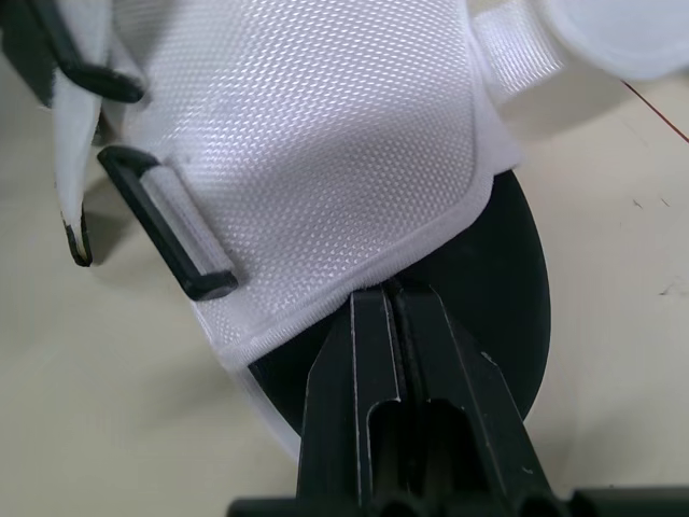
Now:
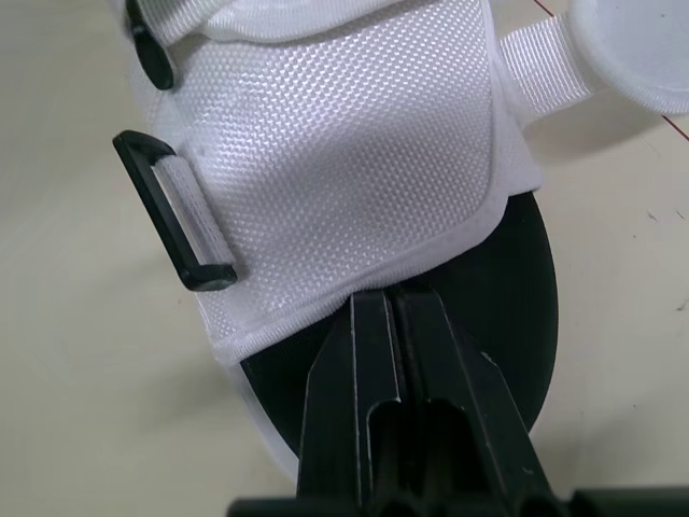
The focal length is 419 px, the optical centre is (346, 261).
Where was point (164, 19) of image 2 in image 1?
out of view
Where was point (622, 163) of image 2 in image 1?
[594, 143]
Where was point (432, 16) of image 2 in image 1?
out of view
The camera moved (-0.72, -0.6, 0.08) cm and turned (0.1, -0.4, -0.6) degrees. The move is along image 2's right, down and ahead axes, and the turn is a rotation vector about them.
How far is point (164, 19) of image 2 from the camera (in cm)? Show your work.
Same point in image 1: out of view, so can't triangulate
Depth ≈ 9.1 cm
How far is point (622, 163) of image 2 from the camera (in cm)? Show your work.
Same point in image 1: (594, 143)
Lens distortion: small
Corrected for the turn = (594, 143) rotated by (-0.1, 0.4, 0.6) degrees = (599, 146)
Shift in x = 599 − 622 = -23 px
Pixels from centre = 599 − 346 = 253 px
Depth = (focal length × move right − pixels from centre × move ahead) ÷ shift = (419 × (-0.72) − 253 × 0.08) ÷ (-23) = (-301.68 − 20.24) ÷ (-23) = -321.92 ÷ (-23) = 14.0 cm
